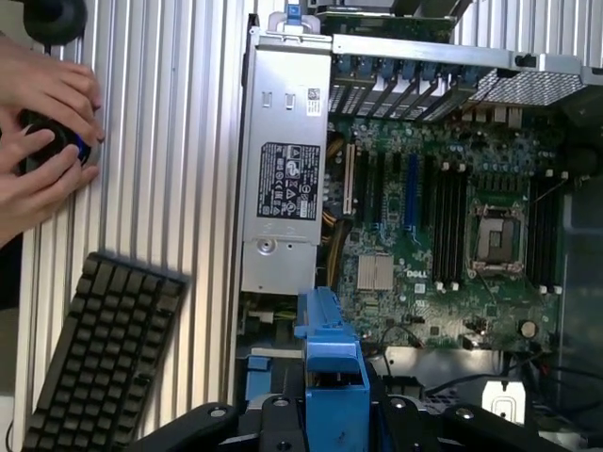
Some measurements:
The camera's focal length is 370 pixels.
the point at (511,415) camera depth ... 395 millimeters
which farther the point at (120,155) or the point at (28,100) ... the point at (120,155)
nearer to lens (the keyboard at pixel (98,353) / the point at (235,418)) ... the point at (235,418)
